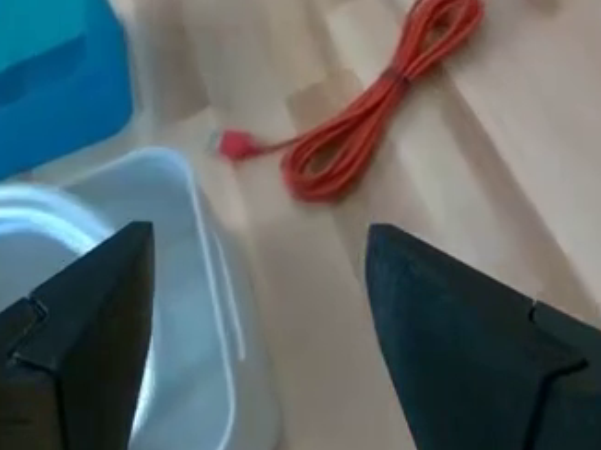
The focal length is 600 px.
### quick check: the white bin at 177,301 left or right of the tool tip
left

### Work out how far the white bin at 177,301 is from the camera's viewpoint. I need it in millimeters.
327 mm

### vertical offset, wrist-cam image, gripper line to the white bin at 177,301
I need it in millimeters.
down: 131 mm

